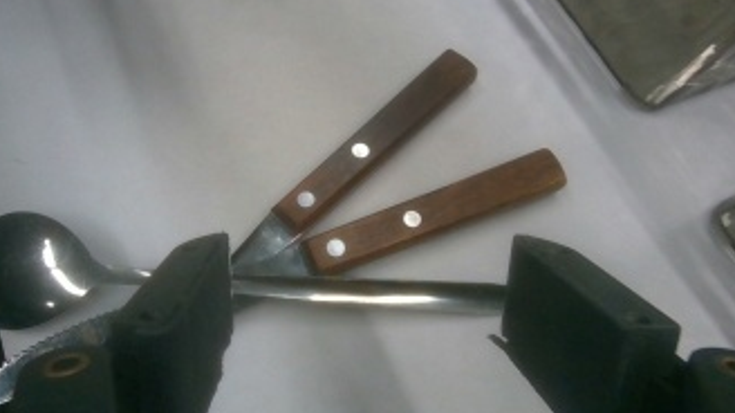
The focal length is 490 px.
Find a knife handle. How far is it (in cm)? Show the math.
Pixel: (527, 178)
Opposite edges: (427, 193), (442, 232)
Size in the image = √((442 − 427)² + (232 − 193)²) = 42 px
Real size ≈ 1.4 cm
Distance = focal length × real size / size in the image = 490 × 1.4 / 42 = 16.3 cm
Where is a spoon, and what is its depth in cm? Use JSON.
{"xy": [32, 270], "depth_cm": 14.9}
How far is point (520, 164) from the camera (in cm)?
17.2
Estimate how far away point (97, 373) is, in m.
0.063
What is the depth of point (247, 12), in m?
0.204
